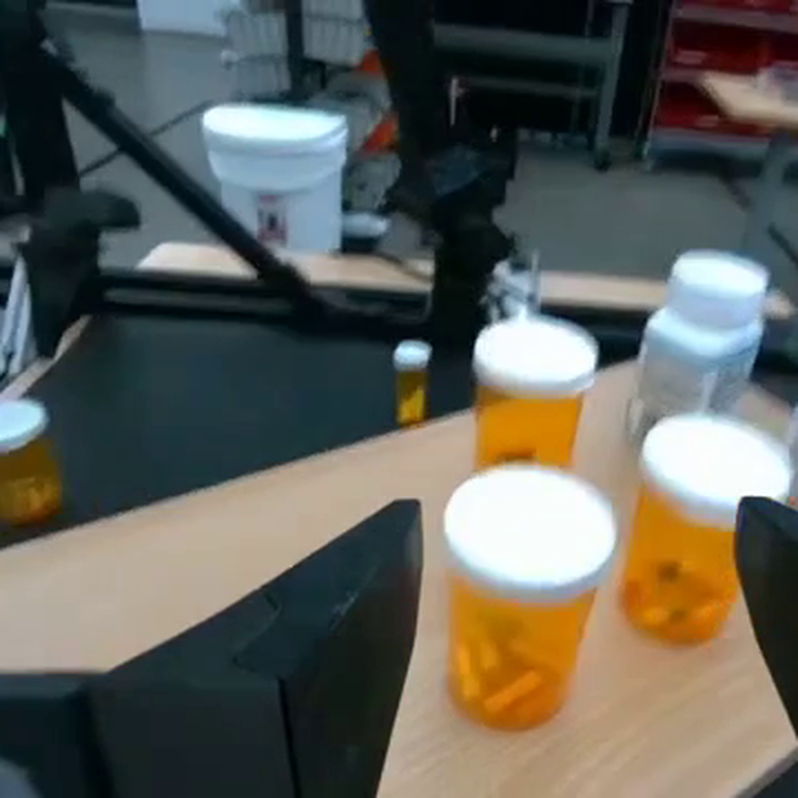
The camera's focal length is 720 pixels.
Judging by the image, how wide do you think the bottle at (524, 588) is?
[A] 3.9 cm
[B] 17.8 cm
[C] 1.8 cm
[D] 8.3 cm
A
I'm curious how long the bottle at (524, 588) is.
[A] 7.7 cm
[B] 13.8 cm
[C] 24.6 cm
A
